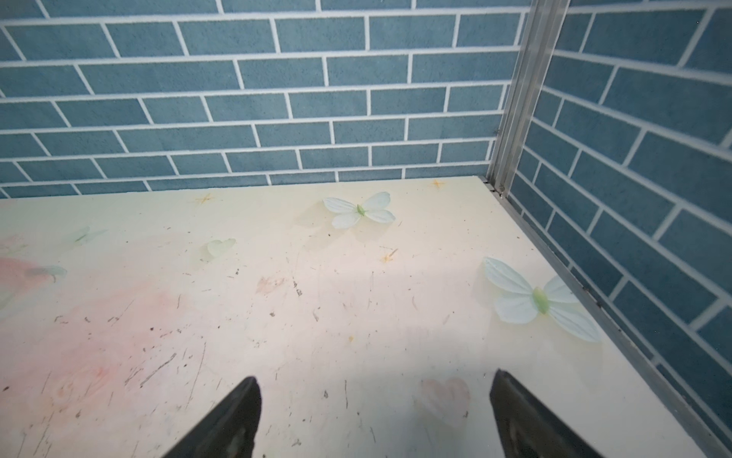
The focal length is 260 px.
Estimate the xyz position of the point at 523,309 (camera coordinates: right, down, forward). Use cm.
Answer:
(14.5, 6.2, 24.7)

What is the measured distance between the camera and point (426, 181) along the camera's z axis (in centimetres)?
44.1

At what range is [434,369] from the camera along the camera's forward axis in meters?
0.206

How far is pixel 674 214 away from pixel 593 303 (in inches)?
4.65

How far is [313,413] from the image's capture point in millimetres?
184

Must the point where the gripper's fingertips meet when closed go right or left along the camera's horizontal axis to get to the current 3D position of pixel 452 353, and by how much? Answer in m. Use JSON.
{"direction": "right", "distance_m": 0.068}

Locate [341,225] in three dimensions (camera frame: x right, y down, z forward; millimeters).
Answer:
(-42, -17, 350)

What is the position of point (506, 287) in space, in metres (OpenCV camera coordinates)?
(0.138, 0.046, 0.267)

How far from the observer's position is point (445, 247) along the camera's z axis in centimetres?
31.5

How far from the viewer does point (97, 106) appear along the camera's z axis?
387 millimetres

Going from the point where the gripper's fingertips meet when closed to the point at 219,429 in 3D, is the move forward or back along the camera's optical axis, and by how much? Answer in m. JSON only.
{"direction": "back", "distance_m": 0.025}

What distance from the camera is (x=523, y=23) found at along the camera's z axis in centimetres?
36.1

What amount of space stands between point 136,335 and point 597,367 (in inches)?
15.51

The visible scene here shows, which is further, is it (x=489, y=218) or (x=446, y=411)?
(x=489, y=218)

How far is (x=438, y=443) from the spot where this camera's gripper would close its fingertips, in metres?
0.115

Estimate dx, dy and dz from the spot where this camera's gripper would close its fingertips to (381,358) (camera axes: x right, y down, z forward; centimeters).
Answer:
(0.8, 4.1, 11.8)

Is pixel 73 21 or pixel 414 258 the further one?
pixel 73 21

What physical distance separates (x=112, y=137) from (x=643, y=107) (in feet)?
2.292

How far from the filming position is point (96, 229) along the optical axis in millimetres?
357

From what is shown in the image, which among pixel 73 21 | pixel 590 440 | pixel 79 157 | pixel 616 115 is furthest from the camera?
pixel 79 157

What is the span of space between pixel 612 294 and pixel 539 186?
0.173 meters

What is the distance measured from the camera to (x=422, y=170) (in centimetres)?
48.0

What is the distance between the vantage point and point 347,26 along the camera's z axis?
35.0 centimetres

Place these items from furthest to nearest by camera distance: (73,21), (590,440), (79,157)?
(79,157) > (73,21) > (590,440)

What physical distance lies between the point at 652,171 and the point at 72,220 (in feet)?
2.327

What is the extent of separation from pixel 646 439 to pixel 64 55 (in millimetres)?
718

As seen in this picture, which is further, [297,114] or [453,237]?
[297,114]
